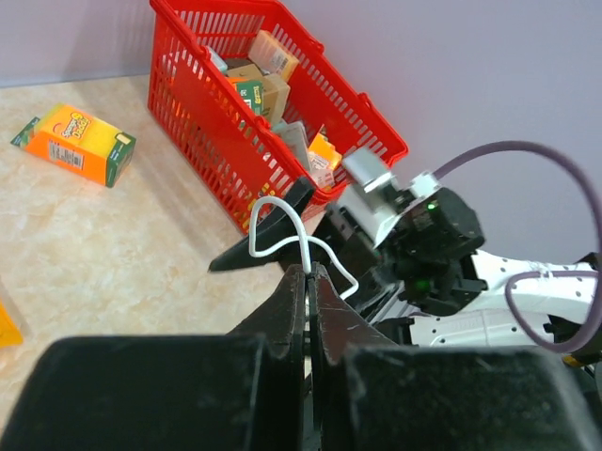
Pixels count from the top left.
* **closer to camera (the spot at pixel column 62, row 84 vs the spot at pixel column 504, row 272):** the spot at pixel column 504, row 272
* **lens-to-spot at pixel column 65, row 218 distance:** 56 centimetres
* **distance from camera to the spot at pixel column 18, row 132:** 59 centimetres
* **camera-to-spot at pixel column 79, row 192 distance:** 59 centimetres
